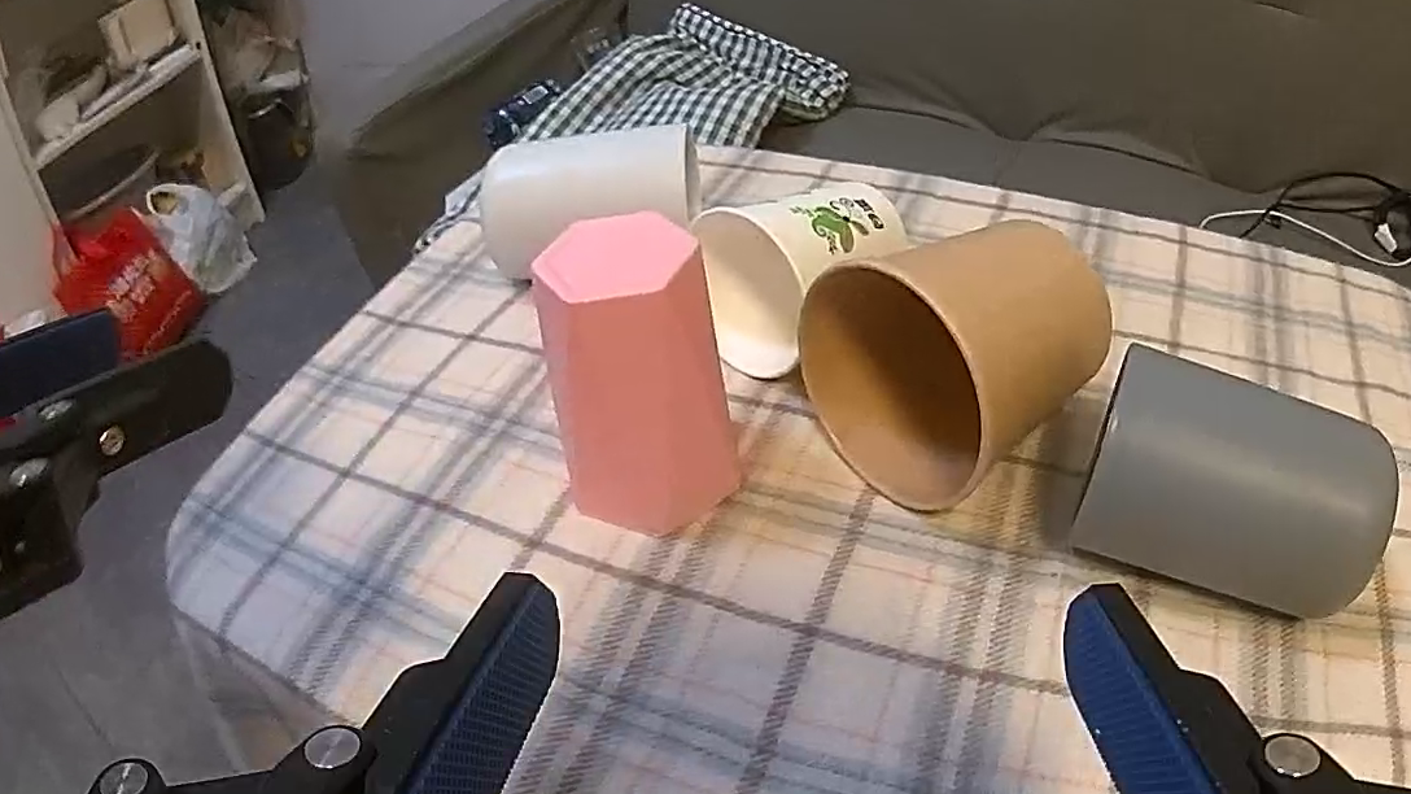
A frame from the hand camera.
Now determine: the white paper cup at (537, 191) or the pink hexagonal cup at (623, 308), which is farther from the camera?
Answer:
white paper cup
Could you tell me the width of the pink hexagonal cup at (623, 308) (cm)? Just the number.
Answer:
5.3
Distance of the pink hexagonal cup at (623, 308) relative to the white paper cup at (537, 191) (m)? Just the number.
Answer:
0.158
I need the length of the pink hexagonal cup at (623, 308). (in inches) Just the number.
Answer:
4.2
